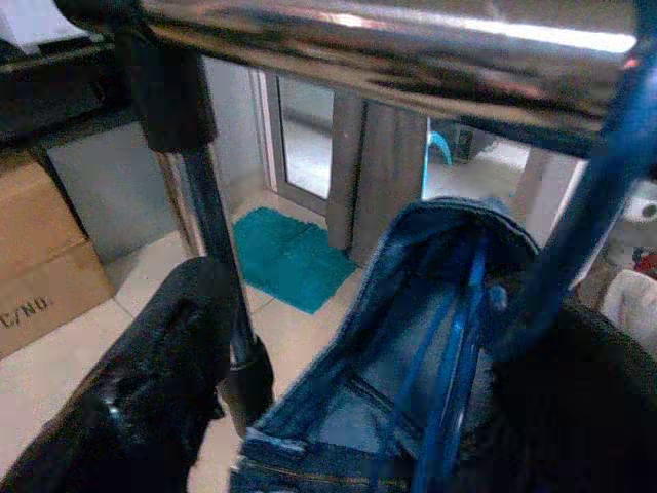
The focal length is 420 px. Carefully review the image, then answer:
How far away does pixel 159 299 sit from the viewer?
3.01 inches

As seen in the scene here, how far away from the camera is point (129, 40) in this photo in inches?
4.81

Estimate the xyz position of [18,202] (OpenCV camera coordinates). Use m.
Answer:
(-0.713, -0.091, 0.957)

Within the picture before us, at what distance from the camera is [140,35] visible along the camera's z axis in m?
0.12

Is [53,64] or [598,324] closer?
[598,324]

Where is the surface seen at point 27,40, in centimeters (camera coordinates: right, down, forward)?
(-61.7, -41.3, 85.4)

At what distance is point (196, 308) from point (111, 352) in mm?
16

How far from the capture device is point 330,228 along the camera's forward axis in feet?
4.03

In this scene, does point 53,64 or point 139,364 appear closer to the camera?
point 139,364

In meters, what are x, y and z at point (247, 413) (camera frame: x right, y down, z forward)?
(-0.046, 0.097, 0.236)

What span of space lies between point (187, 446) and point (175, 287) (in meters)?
0.03

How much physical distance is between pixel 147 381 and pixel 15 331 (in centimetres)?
129.0

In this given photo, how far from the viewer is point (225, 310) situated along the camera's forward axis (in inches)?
3.33

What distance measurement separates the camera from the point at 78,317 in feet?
3.87

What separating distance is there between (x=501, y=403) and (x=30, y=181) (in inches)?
45.84

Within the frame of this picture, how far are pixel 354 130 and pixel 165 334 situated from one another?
97.3 centimetres

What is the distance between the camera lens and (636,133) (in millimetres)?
56

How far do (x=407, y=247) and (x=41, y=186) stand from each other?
42.04 inches

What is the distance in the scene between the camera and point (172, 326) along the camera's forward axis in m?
0.07

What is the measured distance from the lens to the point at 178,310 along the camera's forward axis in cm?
7.3
